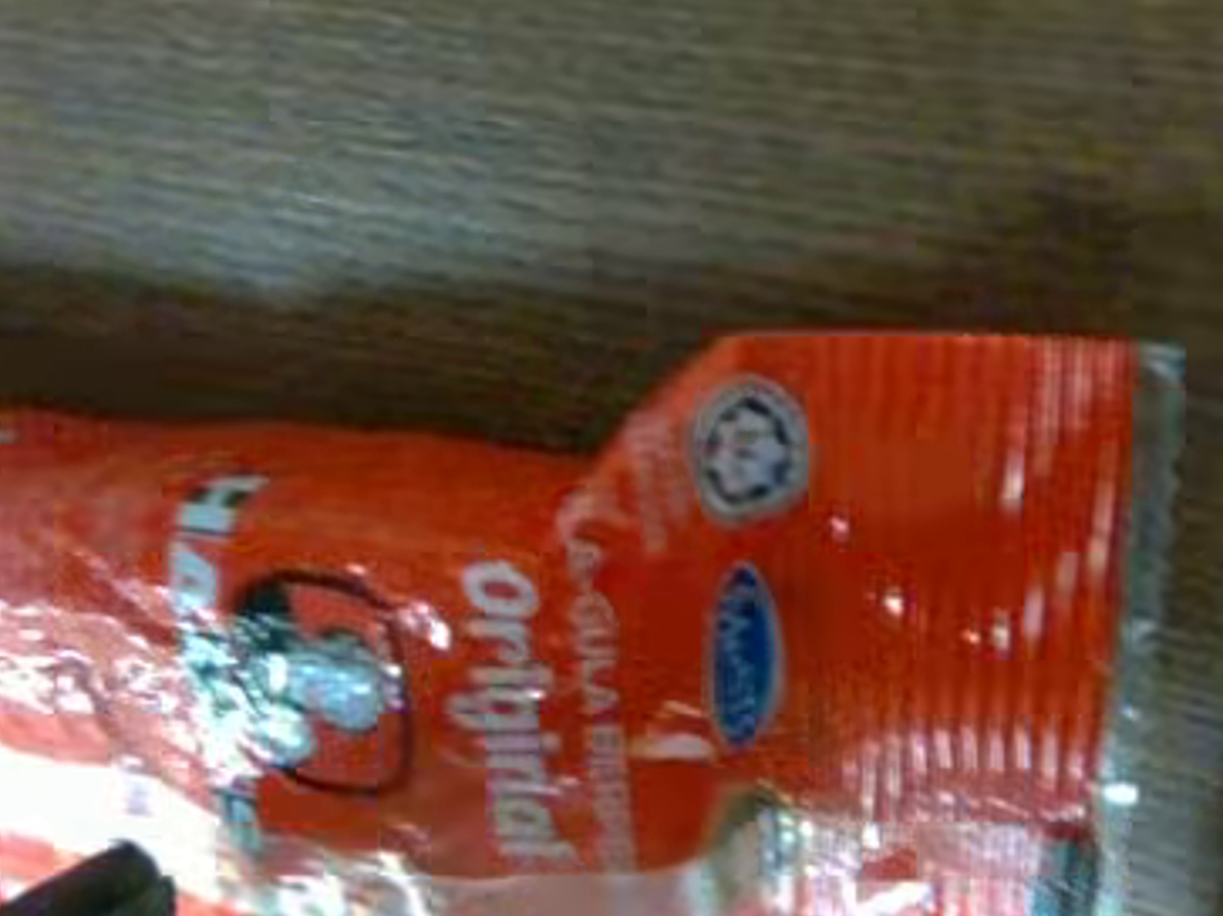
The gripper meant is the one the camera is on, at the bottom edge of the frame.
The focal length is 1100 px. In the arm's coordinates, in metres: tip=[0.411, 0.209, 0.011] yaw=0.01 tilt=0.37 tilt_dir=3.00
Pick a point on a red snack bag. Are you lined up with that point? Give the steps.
Red snack bag: at (591, 749)
Going straight down, the gripper lands at: (688, 909)
Gap right in the picture ≈ -0.005 m
Gap up in the picture ≈ 0.020 m
Picture right, in the arm's axes = (cos(yaw), sin(yaw)) = (cos(0.01), sin(0.01)) = (1.000, 0.010)
Picture up, in the arm's axes = (-sin(yaw), cos(yaw)) = (-0.010, 1.000)
Move = gap right × picture right + gap up × picture up = -0.005 × (1.000, 0.010) + 0.020 × (-0.010, 1.000) = (-0.005, 0.020) m
Target = tip + move = (0.411, 0.209) + (-0.005, 0.020) = (0.406, 0.229) m
Length of the move = √((-0.005)² + 0.020²) = 0.021 m
Lined up (within 0.02 m)? 0.021 ≥ 0.02, so no
